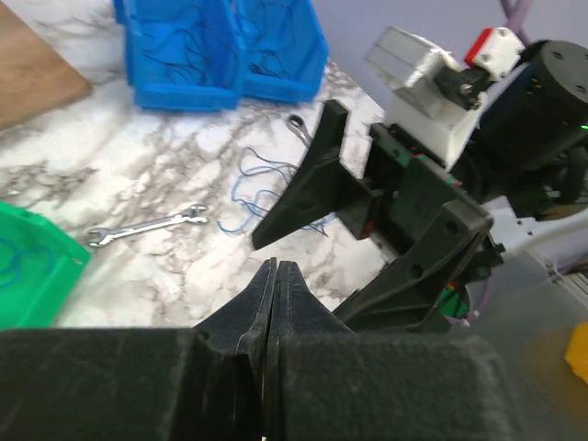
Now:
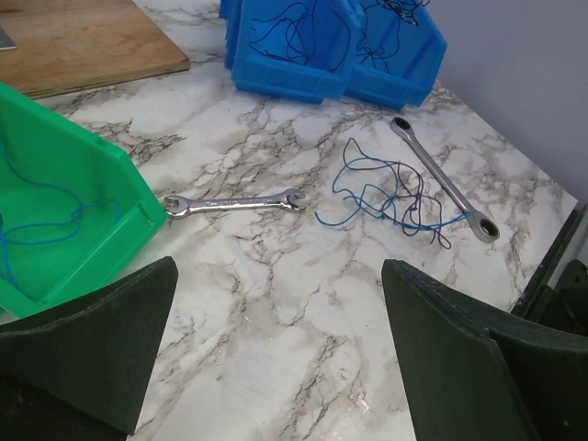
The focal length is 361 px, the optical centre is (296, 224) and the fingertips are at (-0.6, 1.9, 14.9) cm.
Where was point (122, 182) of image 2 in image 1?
[50, 239]
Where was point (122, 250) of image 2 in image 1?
[61, 291]
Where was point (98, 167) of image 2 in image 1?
[27, 231]
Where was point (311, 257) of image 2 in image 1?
[215, 261]
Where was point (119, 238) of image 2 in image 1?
[56, 282]
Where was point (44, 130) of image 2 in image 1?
out of view
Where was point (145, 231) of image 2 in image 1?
[76, 269]
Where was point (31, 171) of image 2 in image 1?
out of view
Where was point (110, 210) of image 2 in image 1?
[43, 254]
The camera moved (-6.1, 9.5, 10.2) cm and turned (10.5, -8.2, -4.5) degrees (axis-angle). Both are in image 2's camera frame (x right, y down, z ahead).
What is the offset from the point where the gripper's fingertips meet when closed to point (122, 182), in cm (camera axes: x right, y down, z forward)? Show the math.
In image 1: (50, 239)
Lens distortion: small
Corrected for the turn = (50, 239) rotated by (-10.5, 8.2, 4.5) degrees = (113, 286)
Disparity in y = 286 - 182 = 104 px
Pixels from centre = 286 - 224 = 62 px
Depth = (focal length · move down - pixels from centre · move ahead) / disparity = (361 · 9.5 - 62 · 10.2) / 104 = (3429.5 - 632.4) / 104 = 2797.1 / 104 = 26.9 cm
Right of the camera ≈ -13.1 cm
Down from the camera ≈ -3.2 cm
Offset = (right, down, depth) - fingertips = (-13.1, -3.2, 26.9) - (-0.6, 1.9, 14.9) = (-12.5, -5.1, 12.0) cm
Between the fingers? no
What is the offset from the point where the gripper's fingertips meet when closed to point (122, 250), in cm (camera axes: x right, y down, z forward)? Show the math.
In image 1: (61, 291)
Lens distortion: small
Corrected for the turn = (61, 291) rotated by (-10.5, 8.2, 4.5) degrees = (113, 338)
Disparity in y = 338 - 250 = 88 px
Pixels from centre = 338 - 224 = 114 px
Depth = (focal length · move down - pixels from centre · move ahead) / disparity = (361 · 9.5 - 114 · 10.2) / 88 = (3429.5 - 1162.8) / 88 = 2266.7 / 88 = 25.8 cm
Right of the camera = (x - centre x) · depth / focal length = (122 - 296) · 25.8 / 361 = -12.4 cm
Down from the camera = (y - centre y) · depth / focal length = (250 - 224) · 25.8 / 361 = 1.9 cm
Offset = (right, down, depth) - fingertips = (-12.4, 1.9, 25.8) - (-0.6, 1.9, 14.9) = (-11.8, 0.0, 10.9) cm
Between the fingers? no
